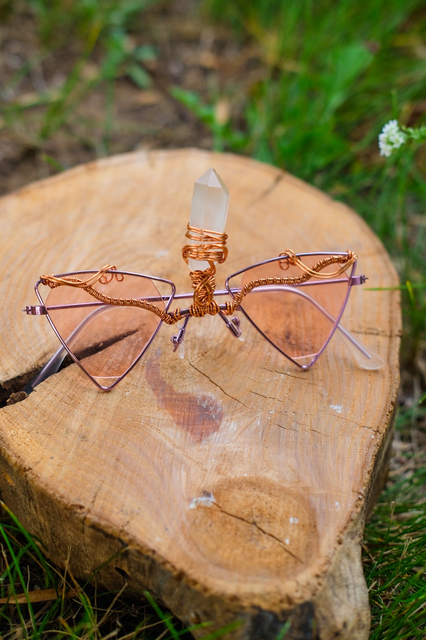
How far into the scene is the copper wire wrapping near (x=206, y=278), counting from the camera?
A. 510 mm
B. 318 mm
B. 318 mm
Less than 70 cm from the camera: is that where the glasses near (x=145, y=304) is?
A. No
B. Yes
B. Yes
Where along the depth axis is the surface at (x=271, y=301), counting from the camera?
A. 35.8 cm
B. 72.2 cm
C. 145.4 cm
A. 35.8 cm
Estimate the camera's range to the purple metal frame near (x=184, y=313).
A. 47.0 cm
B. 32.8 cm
B. 32.8 cm
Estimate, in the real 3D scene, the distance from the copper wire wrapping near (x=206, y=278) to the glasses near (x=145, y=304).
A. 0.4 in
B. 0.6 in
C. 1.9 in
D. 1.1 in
D. 1.1 in
